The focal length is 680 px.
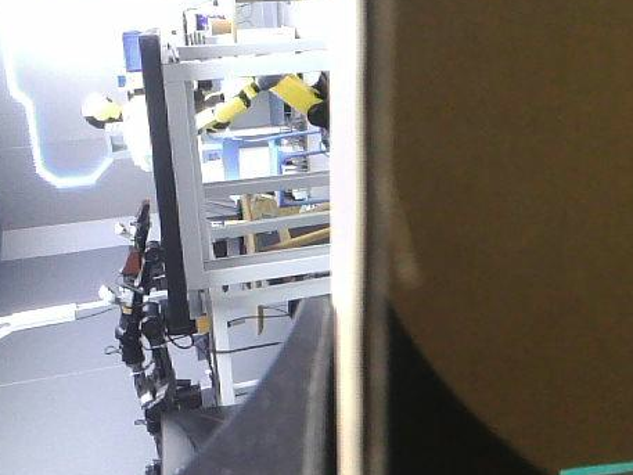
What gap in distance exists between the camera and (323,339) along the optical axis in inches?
4.01

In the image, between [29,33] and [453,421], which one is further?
[29,33]

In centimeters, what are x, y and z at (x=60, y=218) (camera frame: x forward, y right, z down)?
(655.8, -239.8, -19.2)

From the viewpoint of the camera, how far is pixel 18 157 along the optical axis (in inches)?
245.93

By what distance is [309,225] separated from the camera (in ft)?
9.873

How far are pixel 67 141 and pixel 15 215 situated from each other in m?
0.846

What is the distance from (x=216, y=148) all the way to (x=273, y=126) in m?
0.529

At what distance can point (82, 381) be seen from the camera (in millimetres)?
3685

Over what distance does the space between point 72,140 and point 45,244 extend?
38.14 inches

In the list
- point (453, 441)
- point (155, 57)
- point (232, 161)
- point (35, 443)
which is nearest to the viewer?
point (453, 441)

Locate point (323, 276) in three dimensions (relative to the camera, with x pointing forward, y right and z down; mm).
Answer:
(1995, 20, 111)

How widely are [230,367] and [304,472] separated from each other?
2.101 metres

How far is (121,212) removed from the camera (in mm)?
6675

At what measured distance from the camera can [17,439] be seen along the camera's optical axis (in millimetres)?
3276

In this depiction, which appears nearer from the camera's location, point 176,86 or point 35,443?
point 176,86

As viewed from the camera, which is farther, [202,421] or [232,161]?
[232,161]

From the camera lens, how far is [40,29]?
5.883m

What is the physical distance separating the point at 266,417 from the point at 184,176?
1744 mm

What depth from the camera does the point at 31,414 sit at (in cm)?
343.9

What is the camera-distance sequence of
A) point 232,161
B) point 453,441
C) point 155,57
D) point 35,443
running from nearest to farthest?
point 453,441
point 155,57
point 35,443
point 232,161

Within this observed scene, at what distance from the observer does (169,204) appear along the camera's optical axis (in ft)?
5.882

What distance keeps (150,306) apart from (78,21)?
4619 mm

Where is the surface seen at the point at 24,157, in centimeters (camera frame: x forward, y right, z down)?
(625.8, -262.6, -73.3)
